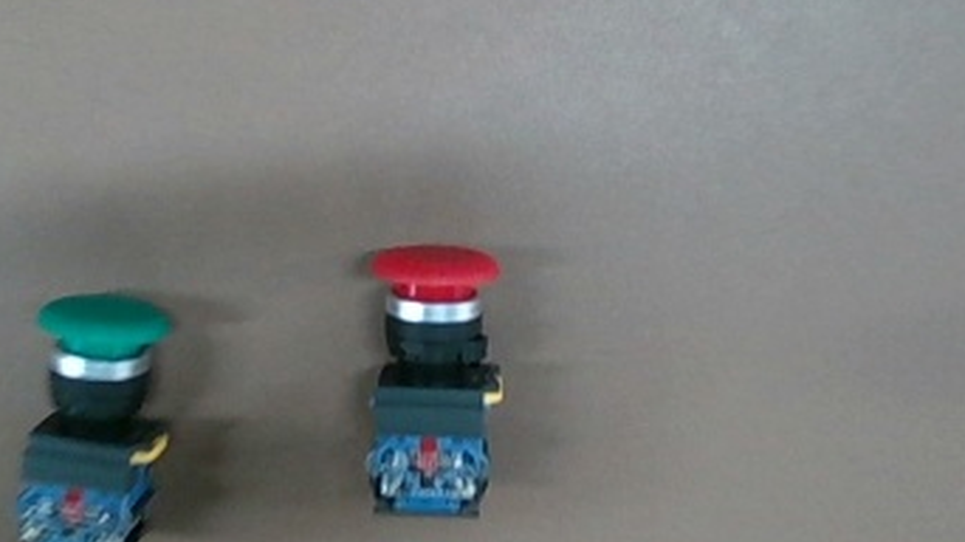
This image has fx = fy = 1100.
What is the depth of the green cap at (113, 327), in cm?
31.3
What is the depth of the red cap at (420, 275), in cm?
32.6
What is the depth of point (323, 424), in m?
0.35
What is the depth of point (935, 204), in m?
0.35
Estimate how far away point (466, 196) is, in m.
0.35
